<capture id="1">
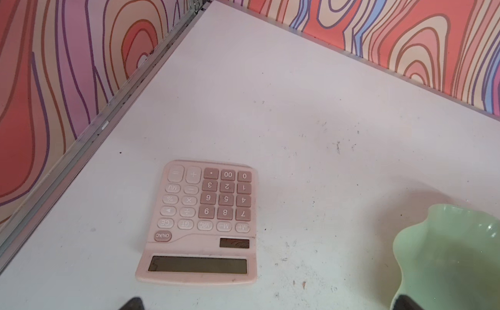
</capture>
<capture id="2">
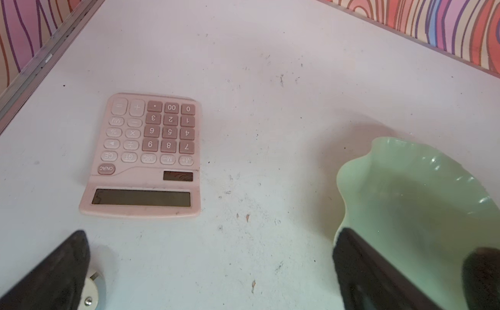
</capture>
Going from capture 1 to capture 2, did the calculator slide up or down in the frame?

up

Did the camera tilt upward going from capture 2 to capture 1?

yes

